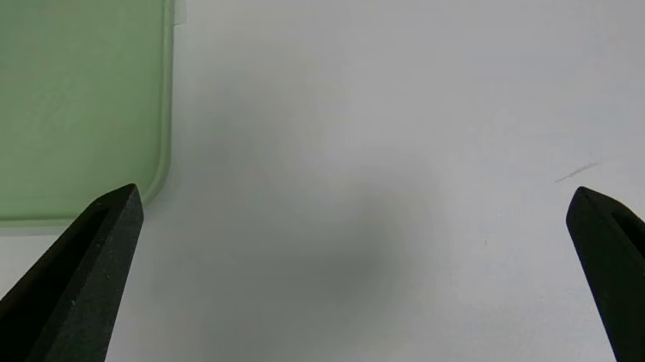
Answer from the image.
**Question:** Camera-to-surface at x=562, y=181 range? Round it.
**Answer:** 27 cm

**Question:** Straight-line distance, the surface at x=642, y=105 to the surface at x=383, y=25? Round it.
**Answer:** 13 cm

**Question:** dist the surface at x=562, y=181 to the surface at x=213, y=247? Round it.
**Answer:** 17 cm

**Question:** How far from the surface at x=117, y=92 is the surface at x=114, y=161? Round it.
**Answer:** 4 cm

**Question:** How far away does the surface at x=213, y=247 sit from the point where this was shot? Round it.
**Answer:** 28 cm

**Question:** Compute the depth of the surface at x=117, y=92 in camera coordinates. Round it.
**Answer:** 30 cm

